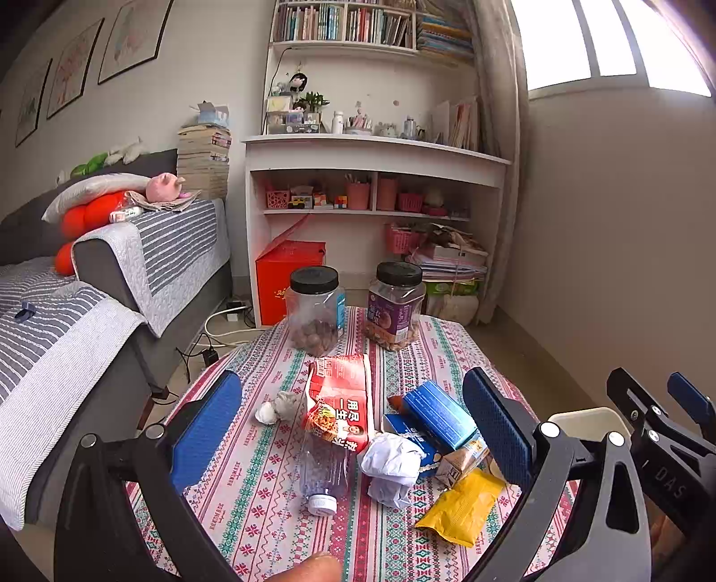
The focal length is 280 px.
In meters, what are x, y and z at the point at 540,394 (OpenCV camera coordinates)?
(0.651, 0.341, 0.746)

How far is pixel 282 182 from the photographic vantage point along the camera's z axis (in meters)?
1.161

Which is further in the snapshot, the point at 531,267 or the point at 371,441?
the point at 531,267

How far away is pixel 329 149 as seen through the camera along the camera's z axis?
82.4 cm

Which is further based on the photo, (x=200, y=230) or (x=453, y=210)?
(x=453, y=210)

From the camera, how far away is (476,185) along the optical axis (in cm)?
111.4

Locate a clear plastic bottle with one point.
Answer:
(325, 470)

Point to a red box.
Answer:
[283, 280]

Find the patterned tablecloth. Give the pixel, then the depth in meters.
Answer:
(269, 484), 0.281 meters

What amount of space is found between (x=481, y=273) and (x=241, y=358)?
3.186 feet

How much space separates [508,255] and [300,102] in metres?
1.158

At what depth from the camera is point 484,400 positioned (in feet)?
0.291

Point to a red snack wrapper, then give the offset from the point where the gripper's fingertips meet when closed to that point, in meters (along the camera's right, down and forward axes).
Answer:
[343,399], offset (-0.012, 0.098, 0.208)

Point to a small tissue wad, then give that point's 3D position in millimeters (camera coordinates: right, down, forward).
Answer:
(275, 405), at (-113, 161, 373)

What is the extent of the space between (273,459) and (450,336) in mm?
468

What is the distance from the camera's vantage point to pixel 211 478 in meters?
0.270

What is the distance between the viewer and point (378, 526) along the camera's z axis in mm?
237

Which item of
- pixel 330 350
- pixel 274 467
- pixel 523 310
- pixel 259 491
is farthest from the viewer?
pixel 523 310

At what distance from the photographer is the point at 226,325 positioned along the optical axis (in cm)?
109.4

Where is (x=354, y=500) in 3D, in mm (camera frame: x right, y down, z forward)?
(3, 251, 272)

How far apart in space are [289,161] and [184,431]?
3.038ft

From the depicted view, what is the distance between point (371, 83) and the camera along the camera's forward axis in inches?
41.81

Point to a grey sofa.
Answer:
(112, 287)
